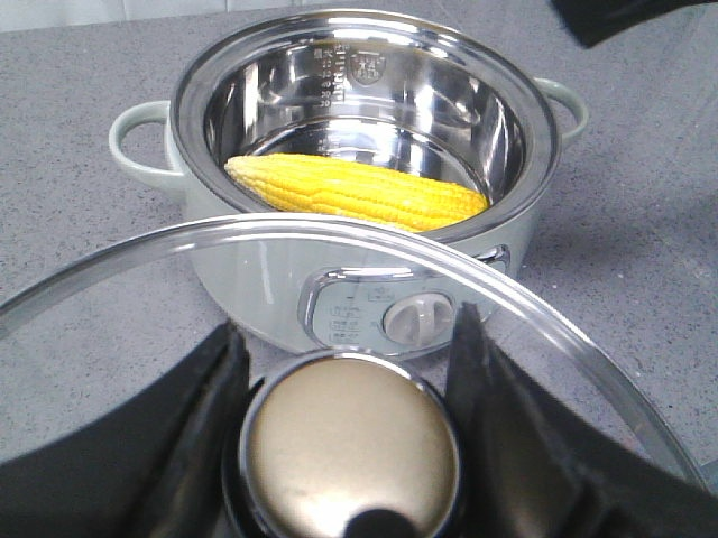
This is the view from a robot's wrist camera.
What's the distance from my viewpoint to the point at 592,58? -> 67.0 cm
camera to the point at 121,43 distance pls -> 61.7 cm
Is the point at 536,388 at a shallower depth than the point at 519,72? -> yes
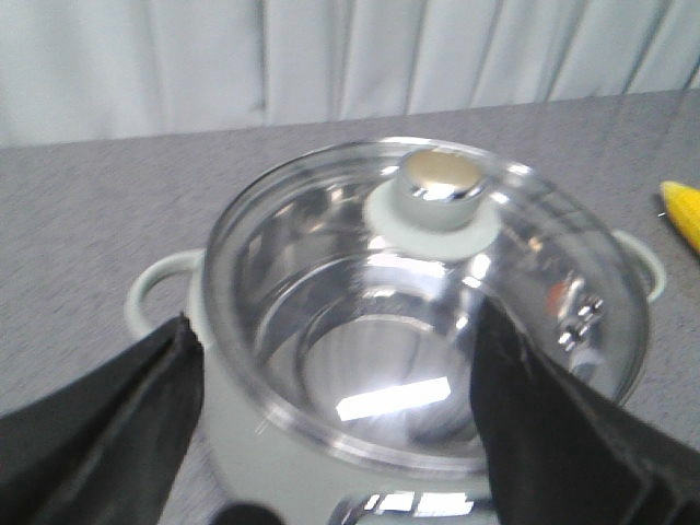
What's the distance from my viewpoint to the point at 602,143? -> 69.4 cm
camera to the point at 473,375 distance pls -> 11.8 cm
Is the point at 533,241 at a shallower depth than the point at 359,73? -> yes
